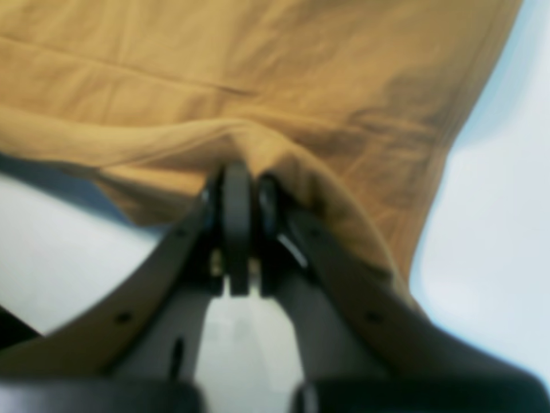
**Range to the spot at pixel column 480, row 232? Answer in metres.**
0.187 metres

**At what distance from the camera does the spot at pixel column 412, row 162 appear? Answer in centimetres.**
17.9 centimetres

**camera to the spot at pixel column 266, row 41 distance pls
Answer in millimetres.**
198 millimetres

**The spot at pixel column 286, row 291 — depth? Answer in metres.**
0.092 metres

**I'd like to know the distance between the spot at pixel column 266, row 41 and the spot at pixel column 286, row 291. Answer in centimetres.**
16.7 centimetres

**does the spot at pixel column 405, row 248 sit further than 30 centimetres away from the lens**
Nope

